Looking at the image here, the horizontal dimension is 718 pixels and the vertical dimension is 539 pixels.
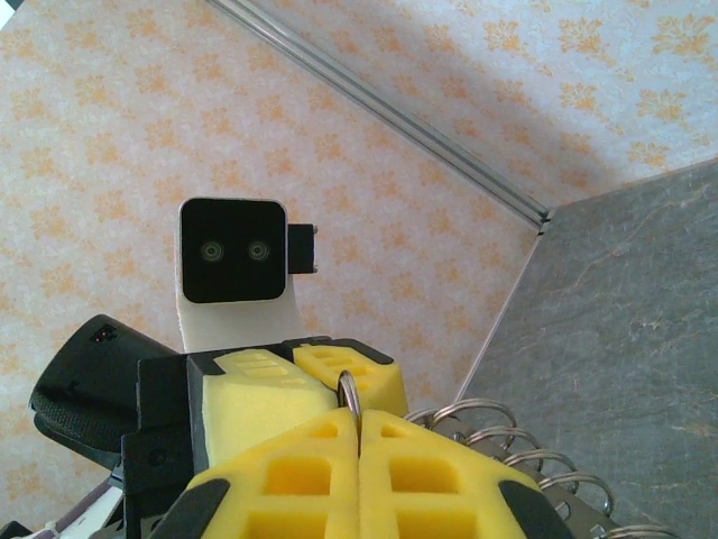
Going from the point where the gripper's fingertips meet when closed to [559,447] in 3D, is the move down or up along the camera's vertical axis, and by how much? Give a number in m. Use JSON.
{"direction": "down", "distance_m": 0.167}

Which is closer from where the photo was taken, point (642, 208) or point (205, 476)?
point (205, 476)

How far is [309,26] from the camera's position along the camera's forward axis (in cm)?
71.7

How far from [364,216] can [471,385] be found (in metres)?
0.345

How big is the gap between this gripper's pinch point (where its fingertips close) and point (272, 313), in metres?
0.102

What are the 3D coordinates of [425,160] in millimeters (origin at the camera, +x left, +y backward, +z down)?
(-116, -821, -198)

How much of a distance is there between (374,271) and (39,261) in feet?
1.761

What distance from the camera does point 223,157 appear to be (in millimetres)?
744

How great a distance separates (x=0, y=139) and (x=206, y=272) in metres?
0.732

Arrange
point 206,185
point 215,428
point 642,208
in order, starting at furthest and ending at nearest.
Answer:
point 206,185
point 642,208
point 215,428

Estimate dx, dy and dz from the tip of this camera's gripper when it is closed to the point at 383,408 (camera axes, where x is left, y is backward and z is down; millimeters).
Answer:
(-5, -22, 2)

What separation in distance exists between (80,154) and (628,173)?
0.838 m

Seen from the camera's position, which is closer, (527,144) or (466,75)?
(466,75)

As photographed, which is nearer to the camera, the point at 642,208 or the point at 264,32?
the point at 642,208

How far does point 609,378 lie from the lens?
0.474 metres

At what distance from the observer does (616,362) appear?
18.84 inches

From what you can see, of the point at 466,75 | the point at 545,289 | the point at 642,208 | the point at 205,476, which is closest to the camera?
the point at 205,476

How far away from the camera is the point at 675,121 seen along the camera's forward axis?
1.649 ft

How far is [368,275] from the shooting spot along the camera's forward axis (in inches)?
31.20

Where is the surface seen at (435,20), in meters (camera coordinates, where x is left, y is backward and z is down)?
(-0.093, -0.562, -0.316)

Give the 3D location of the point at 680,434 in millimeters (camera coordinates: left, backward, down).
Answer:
(-274, -375, 145)

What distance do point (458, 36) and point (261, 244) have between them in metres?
0.510

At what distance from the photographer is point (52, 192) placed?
68.4 centimetres

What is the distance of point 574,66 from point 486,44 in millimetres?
112

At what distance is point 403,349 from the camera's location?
803 mm

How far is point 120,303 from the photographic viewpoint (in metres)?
0.700

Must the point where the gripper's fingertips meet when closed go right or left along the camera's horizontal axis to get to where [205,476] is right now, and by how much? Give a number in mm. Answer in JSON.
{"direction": "left", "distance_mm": 24}
